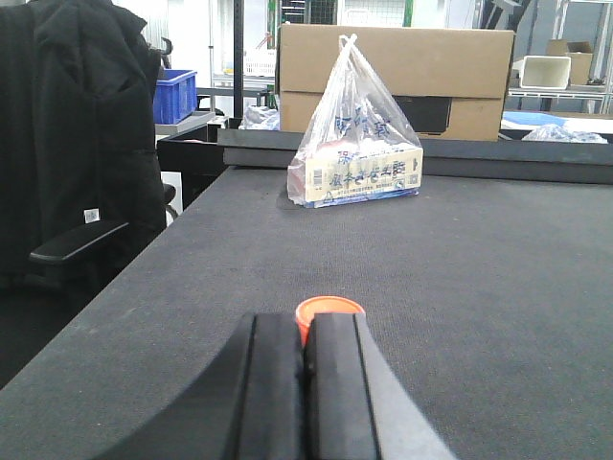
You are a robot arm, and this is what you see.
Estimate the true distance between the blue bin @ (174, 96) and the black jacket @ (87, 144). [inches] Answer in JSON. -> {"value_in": 21.8}
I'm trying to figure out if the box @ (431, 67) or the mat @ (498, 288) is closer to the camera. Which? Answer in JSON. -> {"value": "mat"}
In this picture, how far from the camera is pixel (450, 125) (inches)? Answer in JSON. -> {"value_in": 37.5}
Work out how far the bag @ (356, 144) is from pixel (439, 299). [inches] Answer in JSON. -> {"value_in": 13.8}
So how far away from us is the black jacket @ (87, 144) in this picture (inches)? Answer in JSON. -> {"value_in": 37.8}
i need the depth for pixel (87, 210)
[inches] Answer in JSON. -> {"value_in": 38.9}
